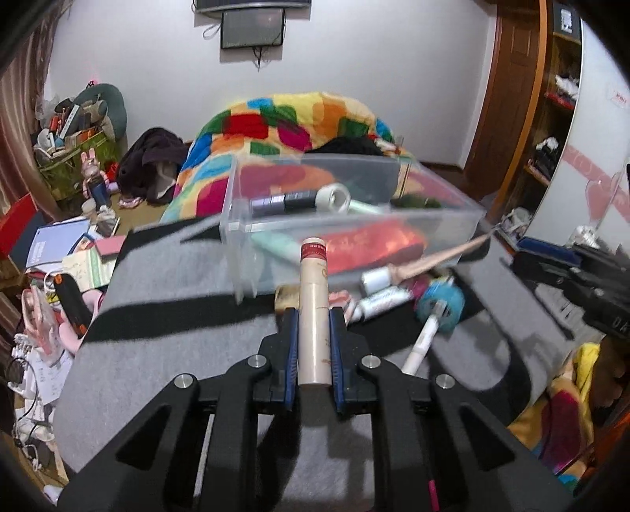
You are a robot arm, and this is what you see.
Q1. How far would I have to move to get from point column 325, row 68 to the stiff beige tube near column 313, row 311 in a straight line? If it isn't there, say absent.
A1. Approximately 1.816 m

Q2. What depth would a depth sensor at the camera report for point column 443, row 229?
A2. Approximately 0.211 m

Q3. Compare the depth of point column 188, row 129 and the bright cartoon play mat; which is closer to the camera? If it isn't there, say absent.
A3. absent

